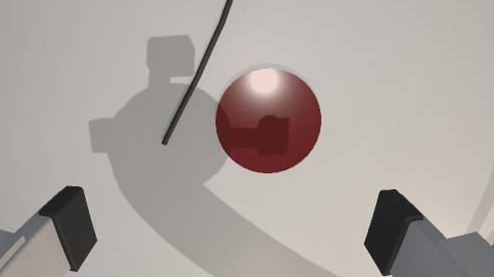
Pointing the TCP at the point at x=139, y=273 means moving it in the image down.
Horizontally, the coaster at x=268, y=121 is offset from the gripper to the right.
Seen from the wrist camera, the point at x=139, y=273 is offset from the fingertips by 4.8 inches to the left.
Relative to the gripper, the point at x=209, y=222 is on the left.
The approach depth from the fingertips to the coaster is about 6.7 inches.
